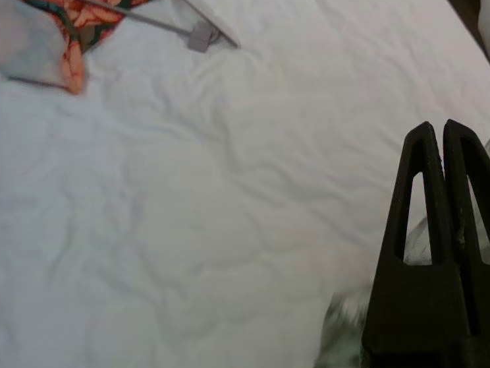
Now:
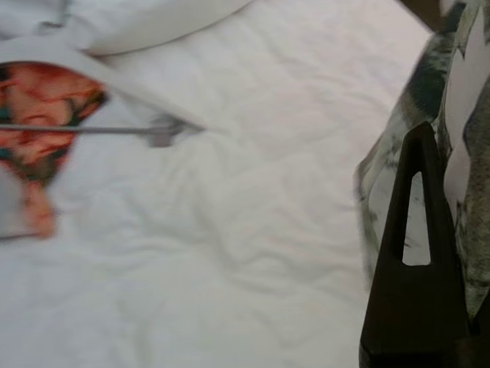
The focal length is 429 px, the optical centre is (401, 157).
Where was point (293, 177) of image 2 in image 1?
[310, 110]
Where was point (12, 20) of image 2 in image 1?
out of view
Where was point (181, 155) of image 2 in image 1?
[212, 62]
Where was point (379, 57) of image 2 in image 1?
[414, 33]
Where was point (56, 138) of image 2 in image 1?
[105, 14]
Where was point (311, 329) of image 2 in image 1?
[294, 240]
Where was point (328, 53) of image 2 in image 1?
[369, 16]
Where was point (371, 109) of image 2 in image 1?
[396, 73]
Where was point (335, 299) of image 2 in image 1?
[323, 222]
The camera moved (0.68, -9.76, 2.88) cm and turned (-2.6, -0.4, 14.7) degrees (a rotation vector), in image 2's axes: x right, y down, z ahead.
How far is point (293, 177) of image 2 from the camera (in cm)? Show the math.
Same point in image 1: (310, 110)
Lens distortion: small
Corrected for the turn = (310, 110) rotated by (2.6, 0.4, -14.7) degrees = (301, 115)
Parallax in y = 115 - 177 = -62 px
Pixels from centre = 115 - 157 = -42 px
Depth = (focal length × move down - pixels from centre × move ahead) / parallax = (429 × (-9.76) - (-42) × 2.88) / (-62) = (-4187.04 - (-120.96)) / (-62) = -4066.08 / (-62) = 65.6 cm
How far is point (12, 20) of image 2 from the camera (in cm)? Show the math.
Same point in image 1: out of view, so can't triangulate
Depth ≈ 61.5 cm
